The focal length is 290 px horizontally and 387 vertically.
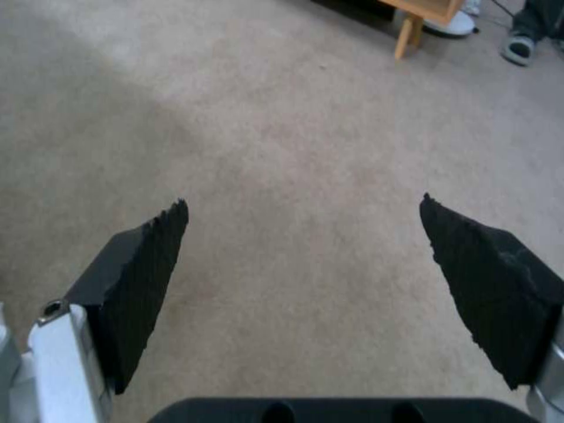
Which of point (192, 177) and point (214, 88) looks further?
point (214, 88)

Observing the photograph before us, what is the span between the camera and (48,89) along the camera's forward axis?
32.37 inches

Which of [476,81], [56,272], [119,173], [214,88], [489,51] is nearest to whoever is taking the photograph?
[56,272]

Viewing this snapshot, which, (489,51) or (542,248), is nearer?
(542,248)

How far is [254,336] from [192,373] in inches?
4.05

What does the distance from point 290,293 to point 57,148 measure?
619mm

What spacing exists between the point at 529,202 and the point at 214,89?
0.915m

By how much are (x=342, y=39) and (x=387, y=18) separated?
0.371 metres

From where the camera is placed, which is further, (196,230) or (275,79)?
(275,79)

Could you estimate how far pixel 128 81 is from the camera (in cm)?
87.7

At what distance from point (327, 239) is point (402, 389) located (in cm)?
24.6

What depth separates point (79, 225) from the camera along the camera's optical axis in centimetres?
56.8

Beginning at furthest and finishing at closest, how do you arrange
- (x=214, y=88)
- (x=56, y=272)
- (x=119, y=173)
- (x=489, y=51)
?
(x=489, y=51), (x=214, y=88), (x=119, y=173), (x=56, y=272)

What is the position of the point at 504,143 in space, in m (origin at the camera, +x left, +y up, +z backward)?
(-0.702, 0.164, -0.895)

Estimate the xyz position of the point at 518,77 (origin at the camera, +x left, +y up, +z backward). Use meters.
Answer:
(-0.988, 0.421, -1.187)

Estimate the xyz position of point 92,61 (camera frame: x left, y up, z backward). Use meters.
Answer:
(0.614, 0.367, -0.926)

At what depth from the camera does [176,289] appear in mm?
510

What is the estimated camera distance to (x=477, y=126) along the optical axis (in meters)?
0.936

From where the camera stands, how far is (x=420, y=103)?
97.9 cm

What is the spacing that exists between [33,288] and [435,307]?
28.37 inches

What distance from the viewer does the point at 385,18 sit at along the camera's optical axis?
1.408 meters

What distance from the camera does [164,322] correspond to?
1.563 ft

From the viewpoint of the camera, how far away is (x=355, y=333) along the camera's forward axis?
49.7cm
